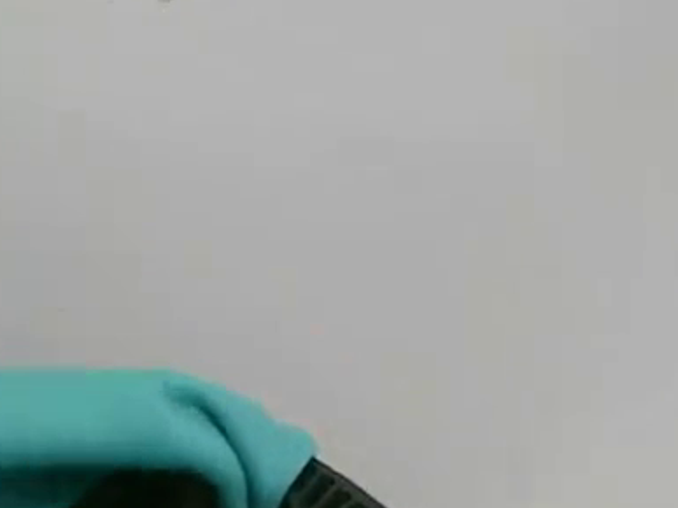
- Say how far the surface at (561,465) is from the surface at (293,104).
A) 1268 millimetres B) 652 millimetres C) 335 millimetres
- C
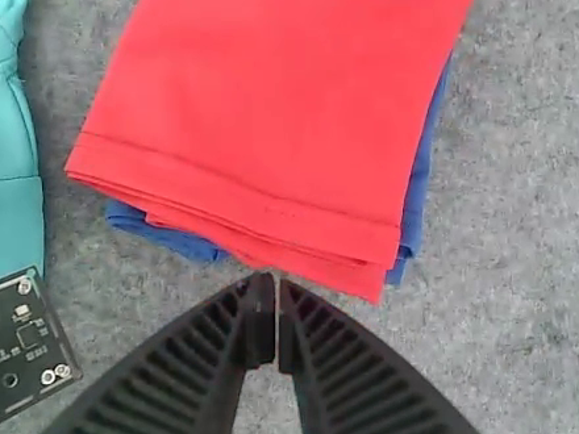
- Say how far the surface at (103,259) is from the surface at (182,192).
A) 222 millimetres B) 127 millimetres C) 73 millimetres D) 388 millimetres
- C
